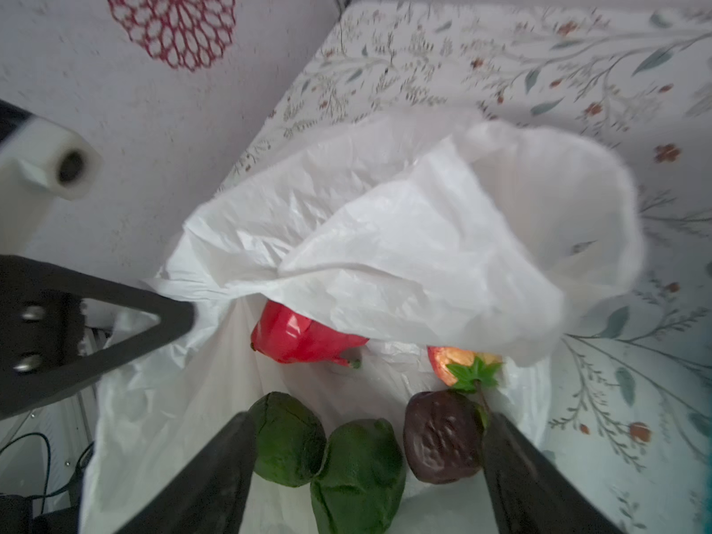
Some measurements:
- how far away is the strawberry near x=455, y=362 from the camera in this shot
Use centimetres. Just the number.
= 21.2
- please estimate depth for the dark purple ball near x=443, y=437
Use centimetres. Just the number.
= 19.2
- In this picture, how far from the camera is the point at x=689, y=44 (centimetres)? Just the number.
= 24.7
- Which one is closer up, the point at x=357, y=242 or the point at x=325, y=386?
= point at x=357, y=242
